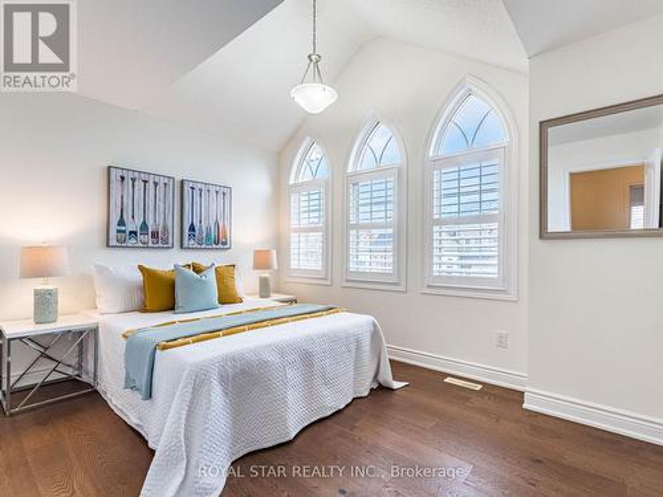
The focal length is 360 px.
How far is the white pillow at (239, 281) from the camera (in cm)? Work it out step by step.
Endpoints: (238, 266), (241, 297)
Physical size: about 32.2 cm
Size in the image = sqrt((241 - 238)^2 + (297 - 266)^2) = 31 px
Distance = focal length * physical size / size in the image = 360 * 32.2 / 31 = 373.9 cm
